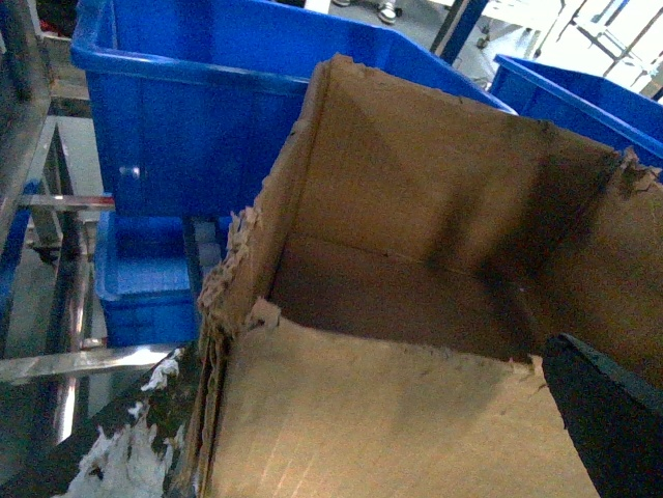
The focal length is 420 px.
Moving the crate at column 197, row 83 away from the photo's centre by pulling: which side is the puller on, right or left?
left

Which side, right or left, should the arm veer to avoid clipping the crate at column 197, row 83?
right

